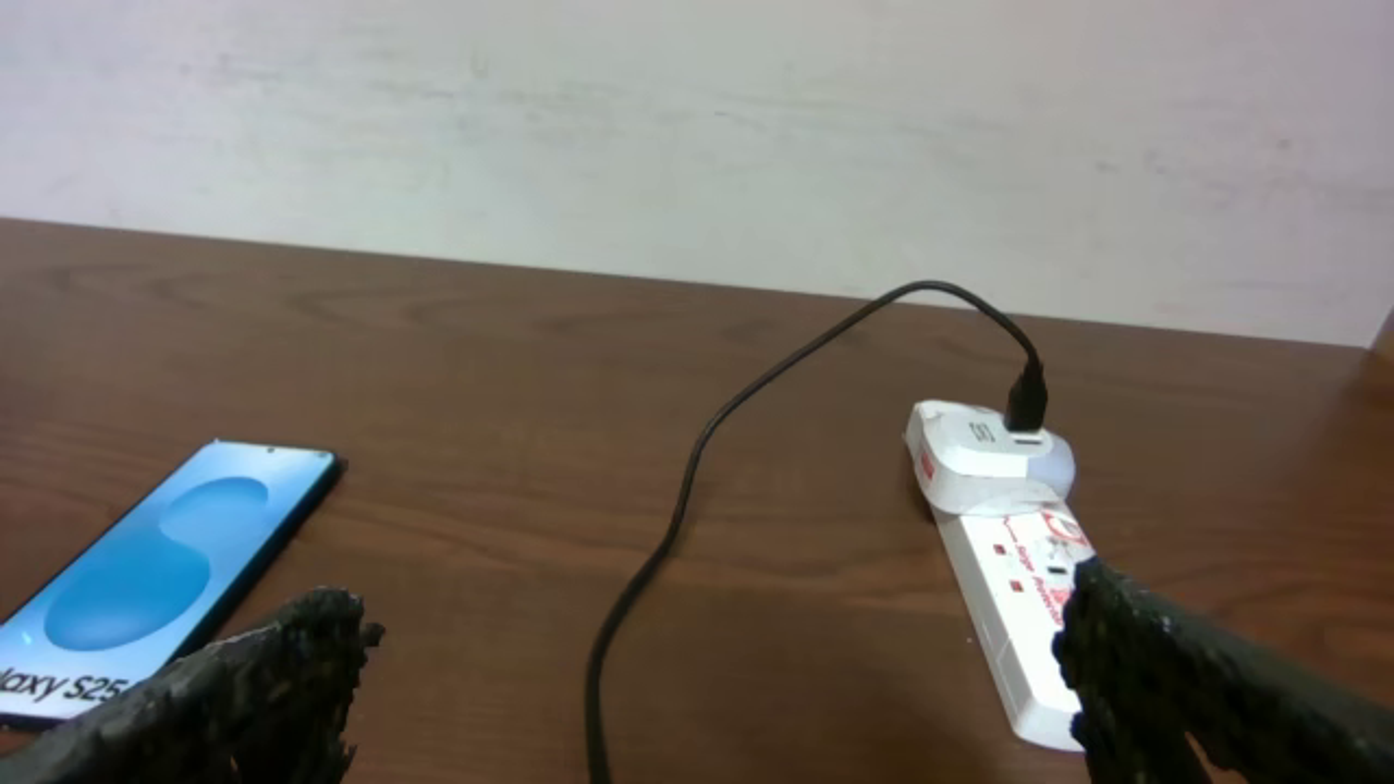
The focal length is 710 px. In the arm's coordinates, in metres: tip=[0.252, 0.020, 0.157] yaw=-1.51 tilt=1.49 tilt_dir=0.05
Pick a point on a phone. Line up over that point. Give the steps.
Phone: at (153, 586)
Where the gripper would land: below the picture
Error right in the picture ≈ -0.211 m
Error up in the picture ≈ 0.143 m
Picture right, in the arm's axes = (cos(yaw), sin(yaw)) = (cos(-1.51), sin(-1.51)) = (0.061, -0.998)
Picture up, in the arm's axes = (-sin(yaw), cos(yaw)) = (0.998, 0.061)
Move = error right × picture right + error up × picture up = -0.211 × (0.061, -0.998) + 0.143 × (0.998, 0.061) = (0.130, 0.219) m
Target = tip + move = (0.252, 0.020) + (0.130, 0.219) = (0.382, 0.239) m
Distance to move = √(0.130² + 0.219²) = 0.255 m
Lined up before moving (within 0.02 m)? 0.255 ≥ 0.02, so no
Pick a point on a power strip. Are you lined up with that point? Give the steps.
Power strip: at (994, 475)
Where the gripper would land: below the picture
Error right in the picture ≈ 0.153 m
Error up in the picture ≈ 0.211 m
Picture right, in the arm's axes = (cos(yaw), sin(yaw)) = (cos(-1.51), sin(-1.51)) = (0.061, -0.998)
Picture up, in the arm's axes = (-sin(yaw), cos(yaw)) = (0.998, 0.061)
Move = error right × picture right + error up × picture up = 0.153 × (0.061, -0.998) + 0.211 × (0.998, 0.061) = (0.220, -0.140) m
Target = tip + move = (0.252, 0.020) + (0.220, -0.140) = (0.472, -0.120) m
Distance to move = √(0.220² + (-0.140)²) = 0.261 m
Lined up (within 0.02 m)? 0.261 ≥ 0.02, so no
